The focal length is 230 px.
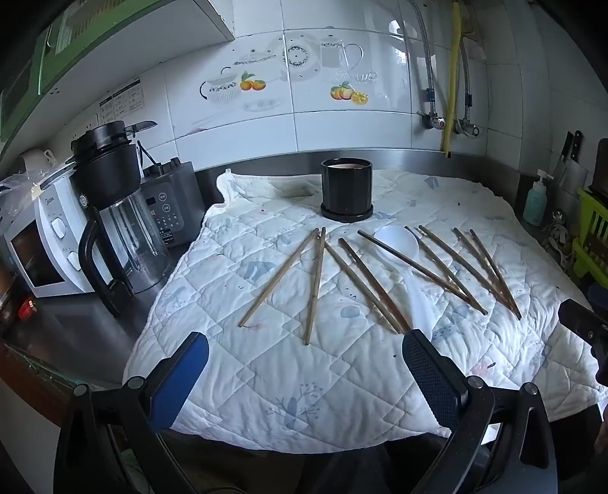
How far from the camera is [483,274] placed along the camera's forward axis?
0.288 metres

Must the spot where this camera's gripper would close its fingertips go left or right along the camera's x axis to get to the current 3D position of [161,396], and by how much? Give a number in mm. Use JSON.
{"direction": "left", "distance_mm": 50}

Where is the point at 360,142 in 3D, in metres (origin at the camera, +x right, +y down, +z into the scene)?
(0.154, -0.335, 0.568)

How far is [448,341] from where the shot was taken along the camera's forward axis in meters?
0.216

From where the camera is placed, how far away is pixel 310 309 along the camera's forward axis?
280mm

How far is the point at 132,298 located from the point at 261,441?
340mm

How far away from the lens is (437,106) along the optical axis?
0.494m

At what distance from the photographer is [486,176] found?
1.922 ft

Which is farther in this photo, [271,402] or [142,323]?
[142,323]

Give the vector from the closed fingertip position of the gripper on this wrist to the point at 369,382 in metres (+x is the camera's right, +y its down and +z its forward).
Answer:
(0.064, 0.081, 0.072)

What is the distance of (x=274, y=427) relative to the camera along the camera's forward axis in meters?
0.185

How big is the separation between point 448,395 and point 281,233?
41.0 centimetres

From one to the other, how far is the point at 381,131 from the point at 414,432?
666 mm

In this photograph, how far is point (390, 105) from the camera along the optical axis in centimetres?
50.3

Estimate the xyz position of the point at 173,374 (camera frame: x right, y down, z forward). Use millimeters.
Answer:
(-50, 42, 72)

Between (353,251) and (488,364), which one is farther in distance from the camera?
(353,251)

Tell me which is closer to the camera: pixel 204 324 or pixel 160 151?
pixel 204 324

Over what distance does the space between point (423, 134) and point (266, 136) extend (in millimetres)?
458

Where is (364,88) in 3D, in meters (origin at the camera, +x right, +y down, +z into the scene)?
(0.160, -0.463, 0.475)

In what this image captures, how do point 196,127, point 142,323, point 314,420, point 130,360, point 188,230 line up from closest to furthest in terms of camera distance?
point 314,420, point 130,360, point 142,323, point 188,230, point 196,127

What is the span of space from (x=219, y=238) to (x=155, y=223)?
0.484ft

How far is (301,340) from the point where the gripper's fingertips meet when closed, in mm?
126

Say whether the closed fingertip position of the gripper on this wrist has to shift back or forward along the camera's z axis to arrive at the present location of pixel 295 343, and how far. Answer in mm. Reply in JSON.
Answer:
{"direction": "forward", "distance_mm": 114}

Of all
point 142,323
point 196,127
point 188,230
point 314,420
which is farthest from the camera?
point 196,127

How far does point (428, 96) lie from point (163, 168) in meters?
0.696

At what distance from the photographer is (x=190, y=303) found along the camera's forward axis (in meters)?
0.307

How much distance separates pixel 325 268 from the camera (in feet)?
1.130
